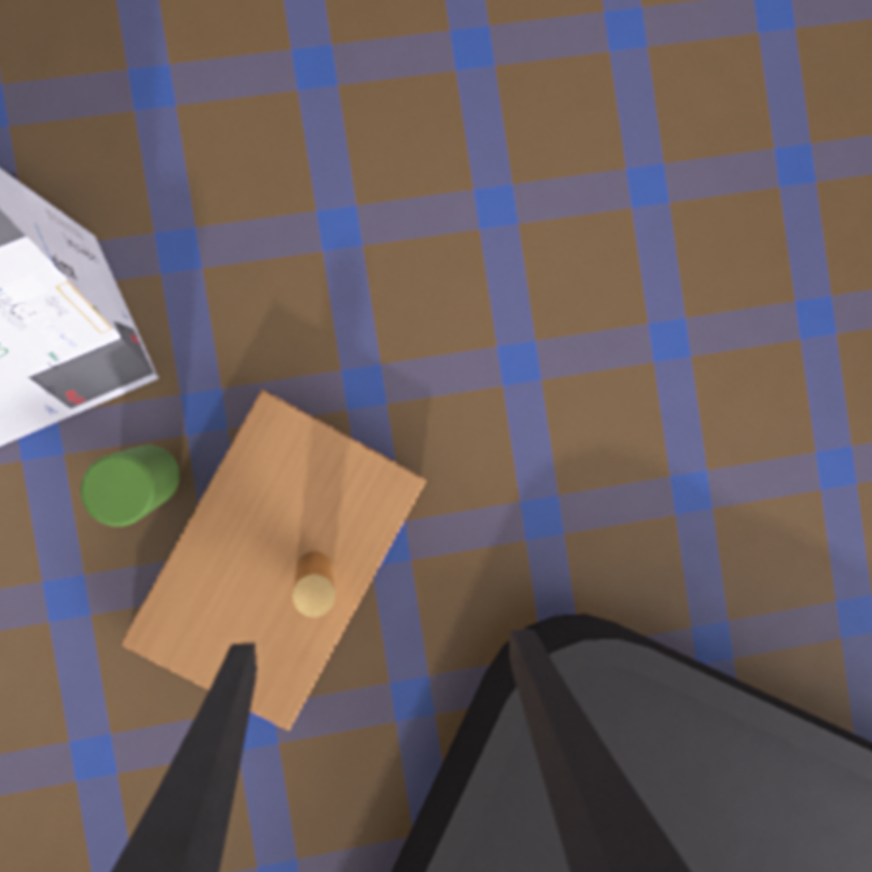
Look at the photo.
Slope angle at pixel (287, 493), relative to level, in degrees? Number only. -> 0
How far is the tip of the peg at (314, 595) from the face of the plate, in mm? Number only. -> 31
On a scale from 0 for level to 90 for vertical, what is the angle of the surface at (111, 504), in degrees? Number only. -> 0
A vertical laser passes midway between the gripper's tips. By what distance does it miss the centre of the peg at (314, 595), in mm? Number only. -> 18
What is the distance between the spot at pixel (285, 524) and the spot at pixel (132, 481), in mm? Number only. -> 49
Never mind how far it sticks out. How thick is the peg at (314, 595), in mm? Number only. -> 11
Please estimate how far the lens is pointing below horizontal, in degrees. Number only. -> 81
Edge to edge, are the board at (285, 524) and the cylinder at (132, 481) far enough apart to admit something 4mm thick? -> Yes
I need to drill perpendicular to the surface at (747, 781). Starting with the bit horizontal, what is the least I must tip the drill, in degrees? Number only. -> 90
